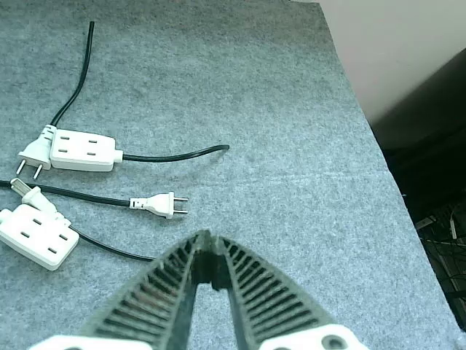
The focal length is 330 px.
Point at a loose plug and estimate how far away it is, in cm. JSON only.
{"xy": [157, 205], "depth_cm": 30.2}
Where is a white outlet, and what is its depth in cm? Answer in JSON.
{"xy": [81, 150], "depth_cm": 28.1}
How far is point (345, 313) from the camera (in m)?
0.358
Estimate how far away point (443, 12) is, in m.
0.685
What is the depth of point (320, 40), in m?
0.545
